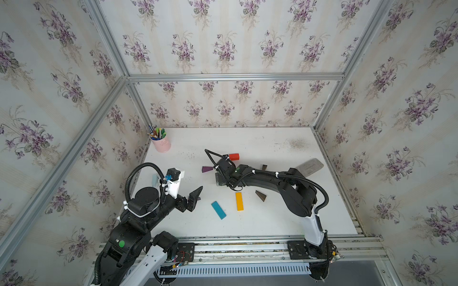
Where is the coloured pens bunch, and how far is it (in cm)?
(155, 133), 104.1 cm
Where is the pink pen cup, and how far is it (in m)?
(163, 145), 1.028 m
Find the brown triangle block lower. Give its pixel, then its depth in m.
(262, 196), 0.882 m
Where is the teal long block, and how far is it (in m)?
(215, 204), 0.871 m
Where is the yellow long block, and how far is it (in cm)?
(239, 202), 88.8 cm
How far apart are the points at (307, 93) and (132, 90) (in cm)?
103.3
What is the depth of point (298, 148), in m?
1.114
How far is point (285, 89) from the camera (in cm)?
106.2
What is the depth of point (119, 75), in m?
0.905
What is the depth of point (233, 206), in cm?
87.0
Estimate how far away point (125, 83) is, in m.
0.915
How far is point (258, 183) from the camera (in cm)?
60.7
